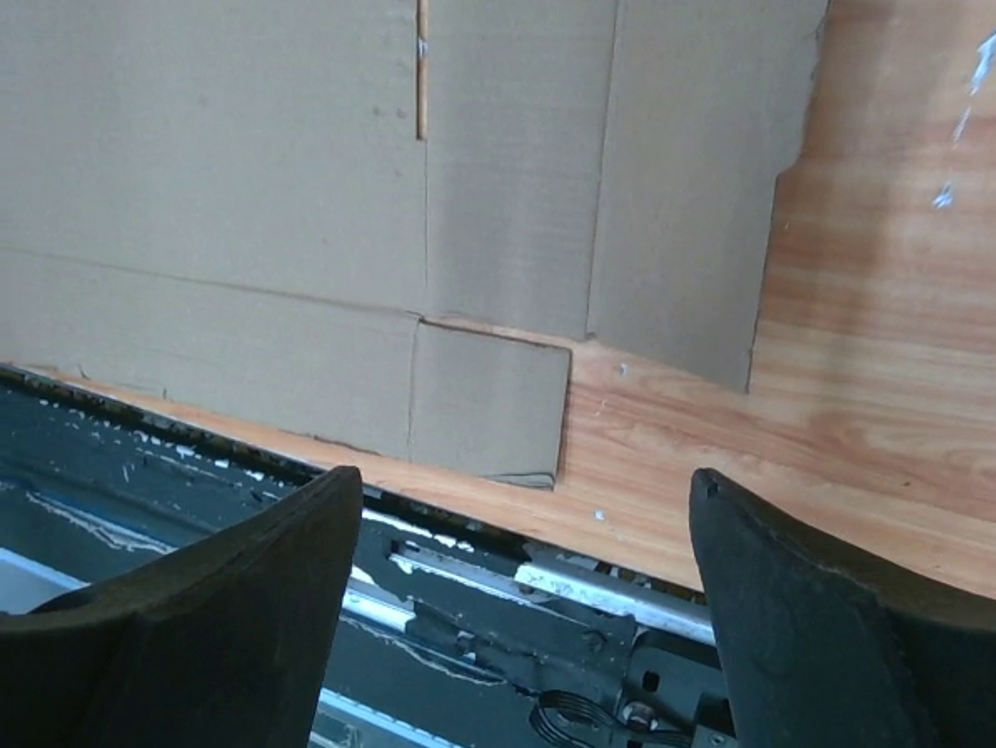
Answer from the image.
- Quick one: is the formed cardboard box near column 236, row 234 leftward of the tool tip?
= Yes.
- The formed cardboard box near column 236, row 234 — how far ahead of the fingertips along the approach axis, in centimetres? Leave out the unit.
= 13
